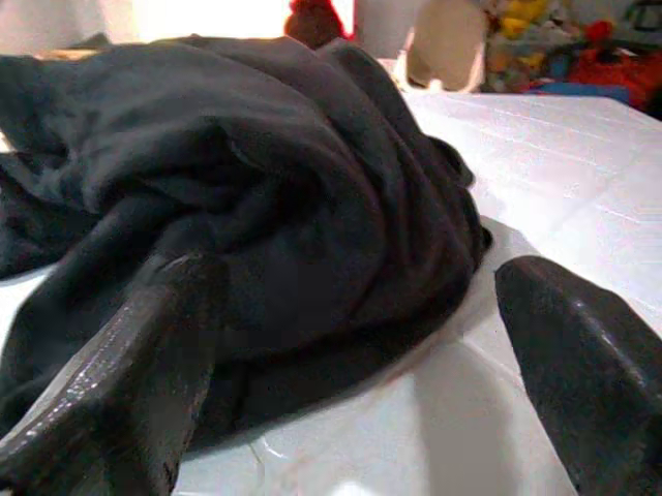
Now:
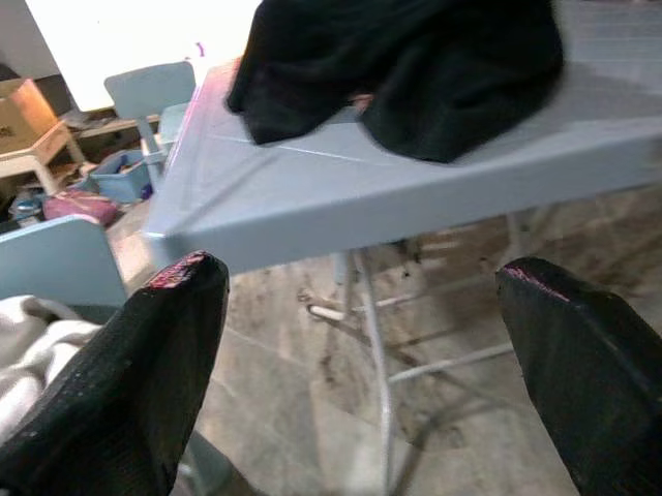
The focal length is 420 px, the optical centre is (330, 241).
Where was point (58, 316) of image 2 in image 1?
out of view
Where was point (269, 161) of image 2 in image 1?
out of view
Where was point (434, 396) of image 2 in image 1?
out of view
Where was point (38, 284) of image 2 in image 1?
out of view
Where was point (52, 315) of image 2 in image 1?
out of view
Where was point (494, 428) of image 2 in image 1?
out of view
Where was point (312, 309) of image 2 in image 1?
hidden
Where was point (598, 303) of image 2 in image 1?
on the gripper
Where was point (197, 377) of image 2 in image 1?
on the gripper
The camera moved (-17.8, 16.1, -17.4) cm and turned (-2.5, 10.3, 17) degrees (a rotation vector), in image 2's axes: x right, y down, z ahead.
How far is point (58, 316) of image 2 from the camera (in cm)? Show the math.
Match in image 1: out of view, so can't triangulate
Depth by eye ≈ 44.4 cm
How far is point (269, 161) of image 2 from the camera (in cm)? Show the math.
Match in image 1: out of view, so can't triangulate
Depth by eye ≈ 32.9 cm
